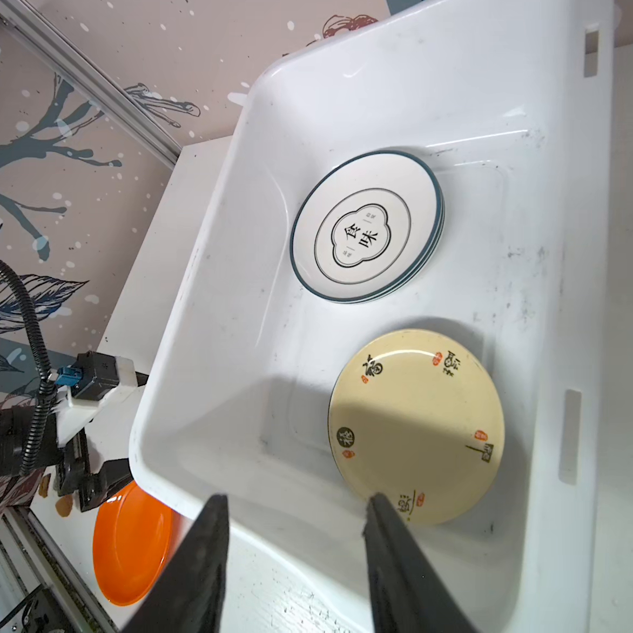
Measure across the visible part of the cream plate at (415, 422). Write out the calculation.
Real size ≈ 15.1 cm
Opposite edges: (336, 382), (498, 466)
Size in pixels = √((498 - 336)² + (466 - 382)²) = 182 px
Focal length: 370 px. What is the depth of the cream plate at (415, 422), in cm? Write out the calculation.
Distance = focal length × real size / size in pixels = 370 × 15.1 / 182 = 30.7 cm
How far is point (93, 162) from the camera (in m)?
0.714
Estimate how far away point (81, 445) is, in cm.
36.8
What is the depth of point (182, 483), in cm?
28.4
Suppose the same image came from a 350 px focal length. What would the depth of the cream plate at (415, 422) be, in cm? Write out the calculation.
Distance = focal length × real size / size in pixels = 350 × 15.1 / 182 = 29.0 cm
